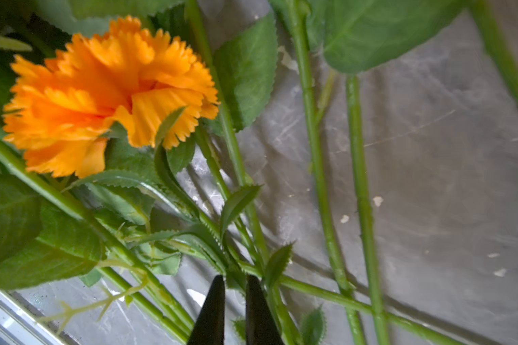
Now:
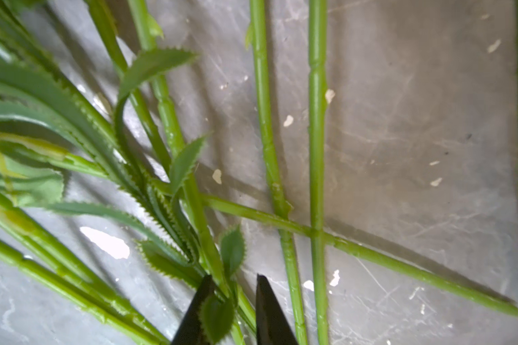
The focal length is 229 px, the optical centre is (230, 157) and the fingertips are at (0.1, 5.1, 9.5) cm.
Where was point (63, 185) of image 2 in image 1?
[180, 260]
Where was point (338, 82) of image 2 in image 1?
[385, 191]
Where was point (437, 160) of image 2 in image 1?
[495, 252]
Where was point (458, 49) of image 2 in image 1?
[494, 164]
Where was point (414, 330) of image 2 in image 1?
out of view
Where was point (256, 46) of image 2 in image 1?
[316, 172]
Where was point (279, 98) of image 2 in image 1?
[336, 203]
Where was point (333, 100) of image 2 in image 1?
[381, 204]
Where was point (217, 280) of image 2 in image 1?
out of view
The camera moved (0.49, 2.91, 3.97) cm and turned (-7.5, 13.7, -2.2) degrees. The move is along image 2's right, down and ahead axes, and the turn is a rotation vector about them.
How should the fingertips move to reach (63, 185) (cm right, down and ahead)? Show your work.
In image 1: (180, 260)
Lens distortion: small
Corrected for the turn = (180, 260) rotated by (7.5, -13.7, 2.2) degrees = (119, 230)
Disparity in x = 119 − 63 = 56 px
Pixels from centre = 119 − 230 = -111 px
Depth = (focal length × move right − pixels from centre × move ahead) / disparity = (229 × 0.49 − (-111) × 3.97) / 56 = (112.21 − (-440.67)) / 56 = 552.88 / 56 = 9.9 cm
Right of the camera = (x − centre x) × depth / focal length = (63 − 230) × 9.9 / 229 = -7.2 cm
Down from the camera = (y − centre y) × depth / focal length = (185 − 157) × 9.9 / 229 = 1.2 cm
Offset = (right, down, depth) − fingertips = (-7.2, 1.2, 9.9) − (0.1, 5.1, 9.5) = (-7.3, -3.9, 0.4) cm
Between the fingers? no
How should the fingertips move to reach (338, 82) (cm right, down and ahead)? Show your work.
In image 1: (385, 191)
Lens distortion: small, but non-square pixels can throw off triangulation
Estimated depth ≈ 8.8 cm
Right of the camera ≈ 4.2 cm
Down from the camera ≈ -2.7 cm
Offset = (right, down, depth) − fingertips = (4.2, -2.7, 8.8) − (0.1, 5.1, 9.5) = (4.1, -7.8, -0.7) cm
Between the fingers? no
